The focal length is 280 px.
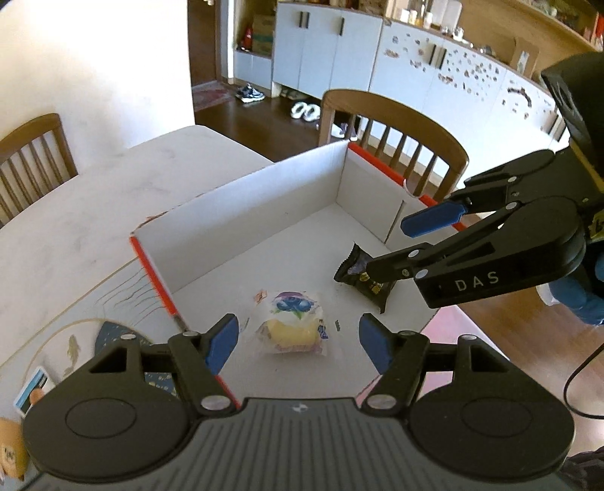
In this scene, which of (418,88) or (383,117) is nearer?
(383,117)

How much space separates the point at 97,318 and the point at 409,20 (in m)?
2.074

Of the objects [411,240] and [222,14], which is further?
[222,14]

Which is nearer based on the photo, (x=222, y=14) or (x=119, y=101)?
(x=119, y=101)

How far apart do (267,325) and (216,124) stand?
215.1cm

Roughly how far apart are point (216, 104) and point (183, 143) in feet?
7.011

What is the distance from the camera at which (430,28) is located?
1.271 meters

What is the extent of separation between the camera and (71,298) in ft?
0.934

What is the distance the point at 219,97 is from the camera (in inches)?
92.40

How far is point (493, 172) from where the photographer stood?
168mm

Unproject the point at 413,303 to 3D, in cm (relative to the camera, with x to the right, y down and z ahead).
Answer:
(13.9, 6.4, 32.4)

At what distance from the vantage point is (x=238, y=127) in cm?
200.1

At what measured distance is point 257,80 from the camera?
2.384 meters

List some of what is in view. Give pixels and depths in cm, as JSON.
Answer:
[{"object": "blueberry cake packet", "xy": [293, 325], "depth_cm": 25.1}]

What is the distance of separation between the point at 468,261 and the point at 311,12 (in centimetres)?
227.1

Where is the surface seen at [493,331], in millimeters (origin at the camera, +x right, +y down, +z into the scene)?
(978, 406, 1153)

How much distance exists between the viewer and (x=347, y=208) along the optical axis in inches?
15.96

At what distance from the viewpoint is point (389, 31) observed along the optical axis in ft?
4.306
